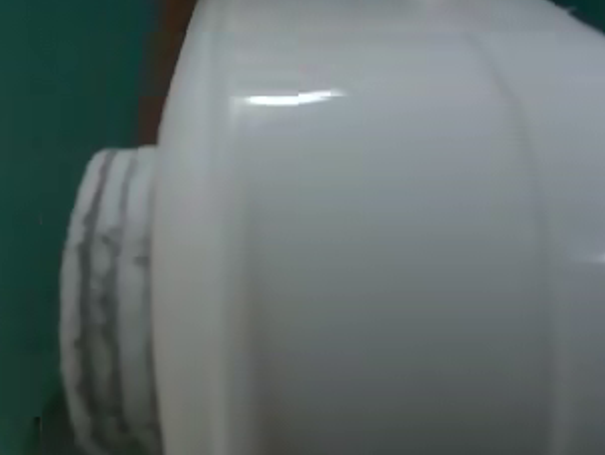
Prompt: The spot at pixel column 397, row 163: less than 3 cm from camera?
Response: No

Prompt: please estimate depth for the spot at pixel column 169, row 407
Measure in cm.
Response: Around 6.2 cm

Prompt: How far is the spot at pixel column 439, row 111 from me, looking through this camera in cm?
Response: Around 6.8 cm

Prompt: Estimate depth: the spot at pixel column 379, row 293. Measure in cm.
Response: Around 6.1 cm

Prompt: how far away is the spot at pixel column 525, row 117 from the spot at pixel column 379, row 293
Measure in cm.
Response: Around 2.0 cm

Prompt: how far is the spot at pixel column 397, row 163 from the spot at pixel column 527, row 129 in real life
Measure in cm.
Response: Around 1.2 cm

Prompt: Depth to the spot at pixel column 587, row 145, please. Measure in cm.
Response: Around 6.6 cm

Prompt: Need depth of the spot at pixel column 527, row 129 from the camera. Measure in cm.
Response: Around 6.7 cm

